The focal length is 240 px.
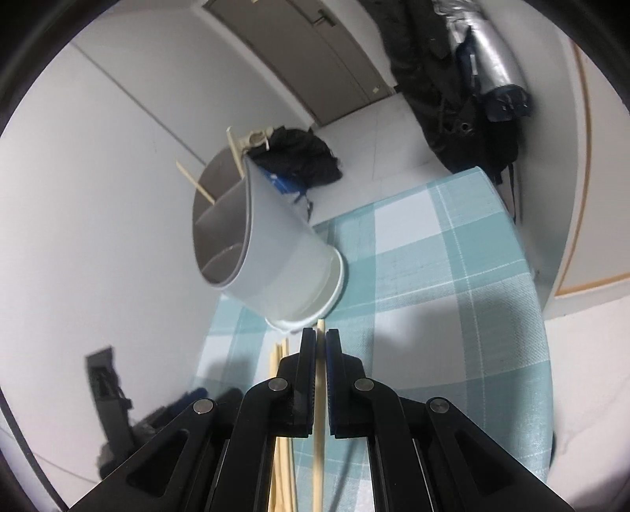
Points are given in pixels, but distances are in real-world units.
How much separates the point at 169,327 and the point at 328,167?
1157 mm

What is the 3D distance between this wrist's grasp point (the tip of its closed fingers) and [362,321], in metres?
0.097

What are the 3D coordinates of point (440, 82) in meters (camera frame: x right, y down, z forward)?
(0.172, -0.275, 0.236)

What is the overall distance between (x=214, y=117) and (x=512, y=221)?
5.657ft

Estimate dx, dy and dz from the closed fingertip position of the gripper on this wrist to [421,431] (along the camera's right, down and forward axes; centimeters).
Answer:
(3.1, 1.4, -6.9)

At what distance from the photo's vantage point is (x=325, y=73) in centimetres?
172.8

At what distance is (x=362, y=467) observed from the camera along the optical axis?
0.135 metres

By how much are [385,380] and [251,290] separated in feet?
0.437

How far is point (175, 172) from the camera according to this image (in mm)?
1029

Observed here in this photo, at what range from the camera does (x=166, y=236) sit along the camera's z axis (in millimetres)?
971

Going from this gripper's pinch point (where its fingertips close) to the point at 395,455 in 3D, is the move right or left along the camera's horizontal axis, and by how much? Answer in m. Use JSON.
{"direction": "right", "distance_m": 0.018}

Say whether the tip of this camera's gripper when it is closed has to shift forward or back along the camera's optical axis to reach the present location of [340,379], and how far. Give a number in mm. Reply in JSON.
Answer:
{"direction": "back", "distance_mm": 47}

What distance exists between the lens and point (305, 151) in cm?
119.6

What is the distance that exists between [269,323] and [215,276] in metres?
0.100

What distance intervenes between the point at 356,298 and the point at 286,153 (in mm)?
1179

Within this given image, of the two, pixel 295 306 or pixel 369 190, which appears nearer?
pixel 295 306

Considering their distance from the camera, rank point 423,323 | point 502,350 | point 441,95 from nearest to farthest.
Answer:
point 502,350 → point 423,323 → point 441,95

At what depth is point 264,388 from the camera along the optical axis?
0.076 meters

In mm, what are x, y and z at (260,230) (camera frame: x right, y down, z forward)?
(-47, -33, 181)

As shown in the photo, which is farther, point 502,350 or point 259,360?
point 259,360

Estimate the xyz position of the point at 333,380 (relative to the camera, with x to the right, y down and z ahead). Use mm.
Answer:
(4, 39, 82)

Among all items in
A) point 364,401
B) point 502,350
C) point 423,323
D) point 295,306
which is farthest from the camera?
point 295,306

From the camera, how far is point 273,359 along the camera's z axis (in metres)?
0.238

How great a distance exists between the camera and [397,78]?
279mm

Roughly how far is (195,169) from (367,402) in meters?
1.422

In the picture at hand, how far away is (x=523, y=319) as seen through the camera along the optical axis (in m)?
0.125
